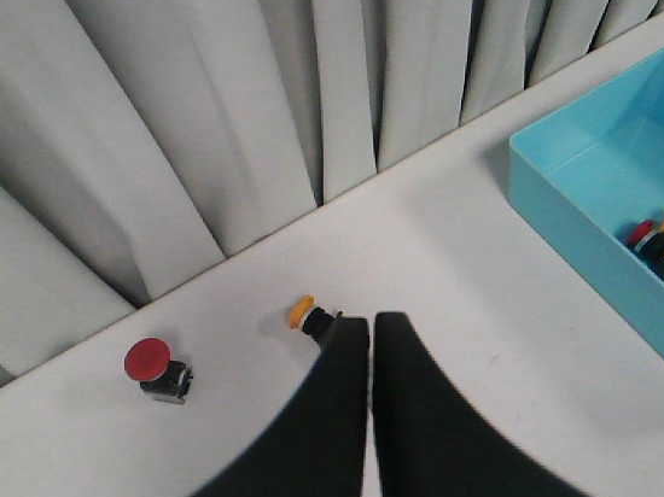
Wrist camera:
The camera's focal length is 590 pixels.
<question>Give me the width of the red button at (146, 361), please. Use centimetres. Digits only.</question>
<answer>3.8</answer>
<question>How far is the red button at (146, 361) from me, looking through this camera? Use centimetres. Digits only.</question>
<answer>51.3</answer>
